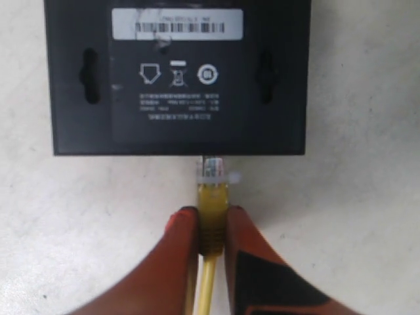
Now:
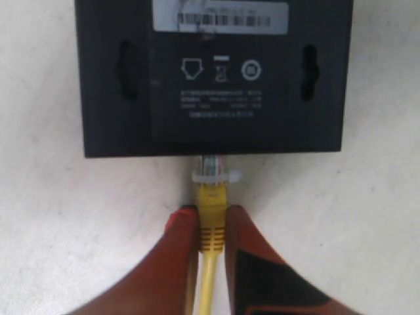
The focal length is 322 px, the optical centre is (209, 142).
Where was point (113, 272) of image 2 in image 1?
[40, 241]
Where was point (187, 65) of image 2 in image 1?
[145, 70]
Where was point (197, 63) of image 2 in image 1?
[154, 68]
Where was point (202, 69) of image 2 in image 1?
[160, 73]
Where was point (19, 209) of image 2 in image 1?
out of view
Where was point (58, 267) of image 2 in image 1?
out of view
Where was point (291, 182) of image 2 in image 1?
hidden
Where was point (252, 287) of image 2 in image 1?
on the gripper
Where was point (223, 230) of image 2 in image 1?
moved
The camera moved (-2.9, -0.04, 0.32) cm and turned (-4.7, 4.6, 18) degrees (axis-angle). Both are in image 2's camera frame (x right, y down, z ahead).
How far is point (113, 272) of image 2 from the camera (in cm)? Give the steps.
Same point in image 1: (40, 241)
Lens distortion: small
Corrected for the turn = (40, 241) rotated by (4.7, -4.6, -18) degrees = (47, 268)
Parallax in x = 47 - 113 = -66 px
Pixels from centre = 47 - 209 = -162 px
Depth = (focal length * move right - pixels from centre * move ahead) / parallax = (322 * (-2.9) - (-162) * 0.32) / (-66) = (-933.8 - (-51.84)) / (-66) = -881.96 / (-66) = 13.4 cm
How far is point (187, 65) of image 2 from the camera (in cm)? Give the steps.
Same point in image 1: (145, 70)
Lens distortion: small
Corrected for the turn = (145, 70) rotated by (4.7, -4.6, -18) degrees = (92, 69)
Parallax in x = 92 - 187 = -95 px
Pixels from centre = 92 - 209 = -117 px
Depth = (focal length * move right - pixels from centre * move ahead) / parallax = (322 * (-2.9) - (-117) * 0.32) / (-95) = (-933.8 - (-37.44)) / (-95) = -896.36 / (-95) = 9.4 cm
